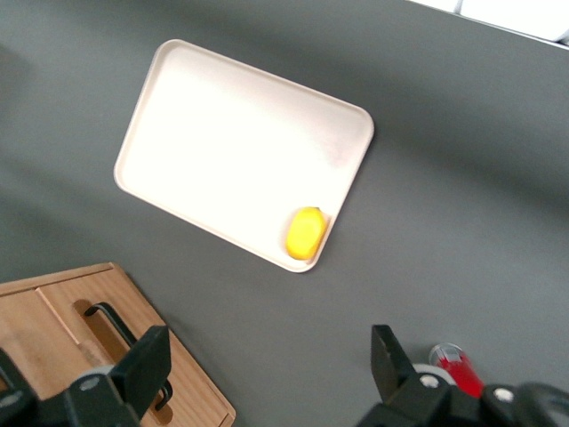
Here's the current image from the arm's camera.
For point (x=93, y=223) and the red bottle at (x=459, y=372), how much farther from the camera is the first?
18.1 cm

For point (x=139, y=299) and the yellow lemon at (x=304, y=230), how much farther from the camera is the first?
8.8 cm

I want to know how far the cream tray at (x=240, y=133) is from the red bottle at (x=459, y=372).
45.9 cm

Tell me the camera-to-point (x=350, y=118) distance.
51.8 cm

